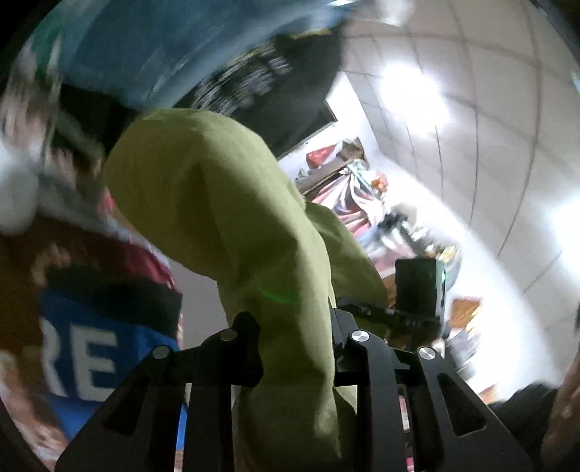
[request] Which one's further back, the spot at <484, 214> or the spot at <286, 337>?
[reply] the spot at <484, 214>
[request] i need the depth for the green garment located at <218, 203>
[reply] roughly 9.8 cm
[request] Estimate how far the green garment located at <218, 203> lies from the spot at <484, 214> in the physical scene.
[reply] roughly 294.3 cm
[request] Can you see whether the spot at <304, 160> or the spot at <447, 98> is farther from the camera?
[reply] the spot at <304, 160>
